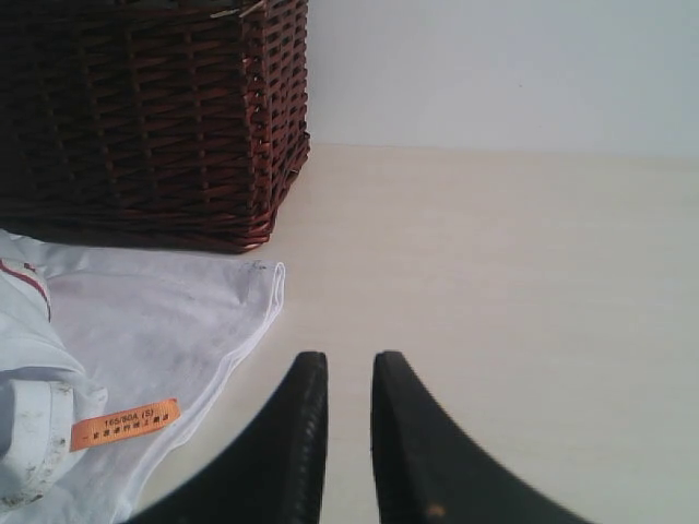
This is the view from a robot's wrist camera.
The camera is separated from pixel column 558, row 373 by 35.5 cm.
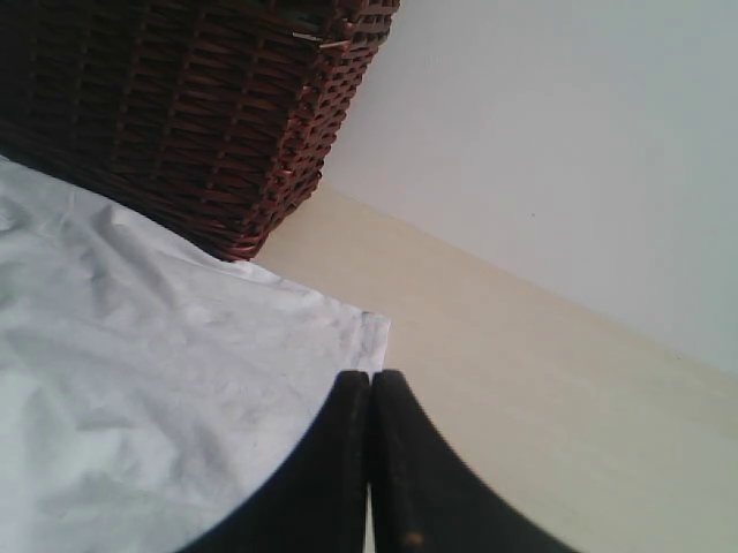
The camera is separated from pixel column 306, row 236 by 56.4 cm.
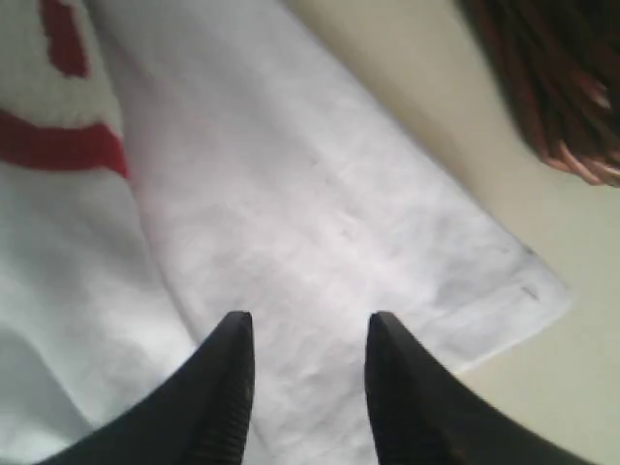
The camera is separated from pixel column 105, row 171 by 15.0 cm.
